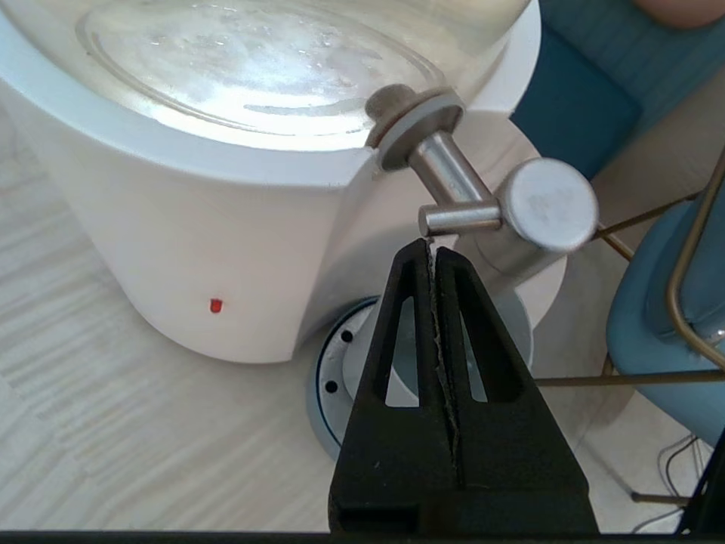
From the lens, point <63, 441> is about 12.6 inches away.
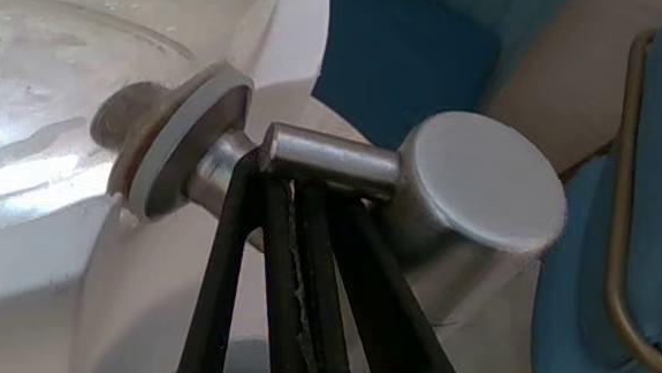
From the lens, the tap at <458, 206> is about 4.5 inches away.
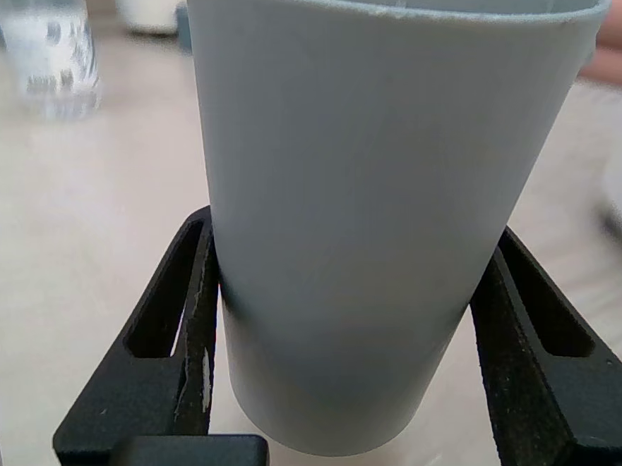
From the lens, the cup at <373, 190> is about 3.1 inches away.
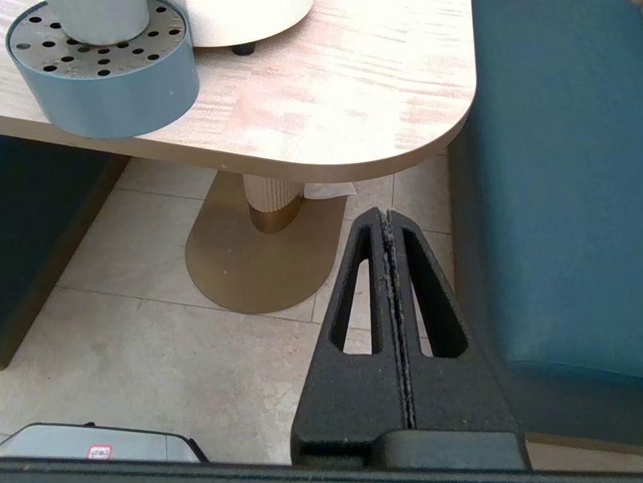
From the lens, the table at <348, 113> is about 13.7 inches away.
